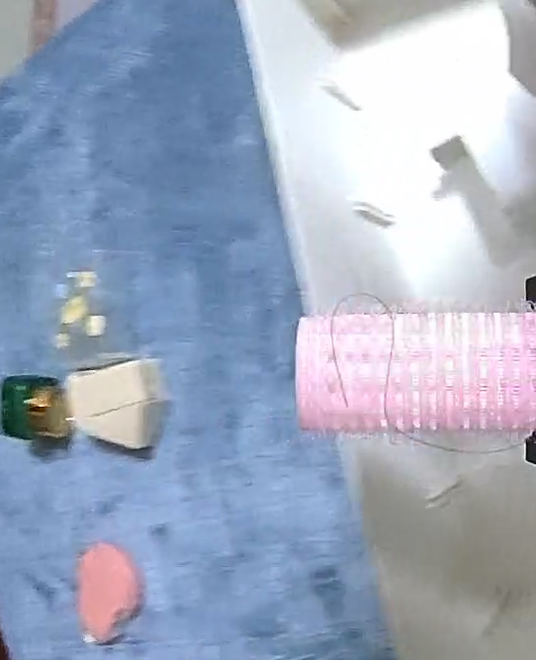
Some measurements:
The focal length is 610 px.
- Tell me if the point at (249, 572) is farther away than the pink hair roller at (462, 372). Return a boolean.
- True
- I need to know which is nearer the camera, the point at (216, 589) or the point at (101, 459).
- The point at (216, 589).
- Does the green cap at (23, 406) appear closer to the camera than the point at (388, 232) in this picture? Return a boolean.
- False
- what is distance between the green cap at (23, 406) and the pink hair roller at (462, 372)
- 0.311 m.
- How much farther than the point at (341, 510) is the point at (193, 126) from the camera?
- 0.055 m.
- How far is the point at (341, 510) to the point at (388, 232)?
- 0.126 m.
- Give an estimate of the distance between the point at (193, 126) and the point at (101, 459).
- 0.199 m.
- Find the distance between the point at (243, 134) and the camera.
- 0.305 m.
